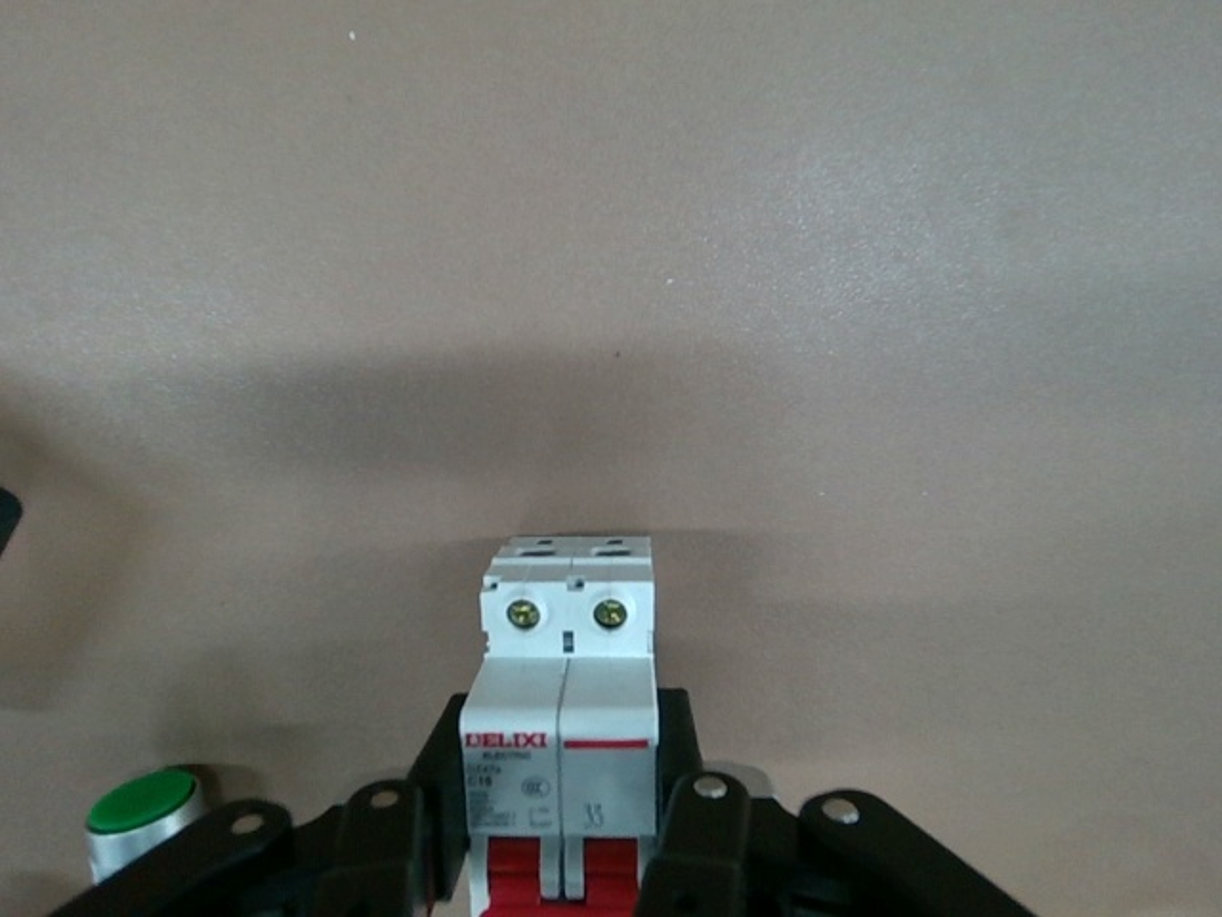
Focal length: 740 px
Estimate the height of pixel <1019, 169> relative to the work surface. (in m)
0.000 m
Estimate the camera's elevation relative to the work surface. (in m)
0.188 m
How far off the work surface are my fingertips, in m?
0.037 m
